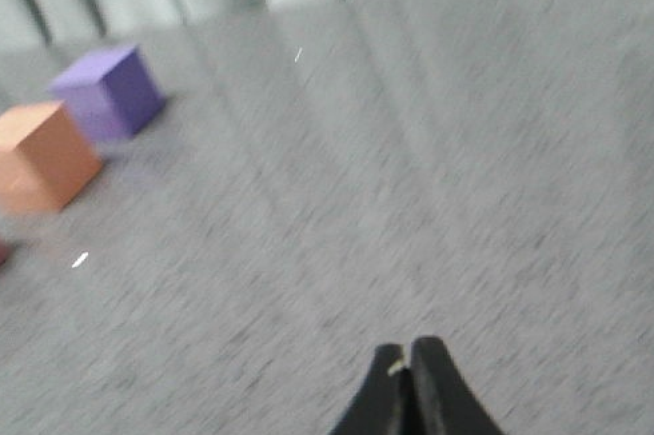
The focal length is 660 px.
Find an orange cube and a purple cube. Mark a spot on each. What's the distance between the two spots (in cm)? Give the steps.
Orange cube: pixel (39, 159), depth ≈ 50.4 cm
Purple cube: pixel (112, 99), depth ≈ 57.5 cm
Difference across the image ≈ 6.3 cm
Depth difference = 57.5 − 50.4 = 7.1 cm
Total distance = √(difference across the image² + depth difference²) = √(6.3² + 7.1²) = 9.5 cm
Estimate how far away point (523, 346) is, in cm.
30.0
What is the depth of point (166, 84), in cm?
67.5
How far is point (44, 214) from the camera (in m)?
0.523
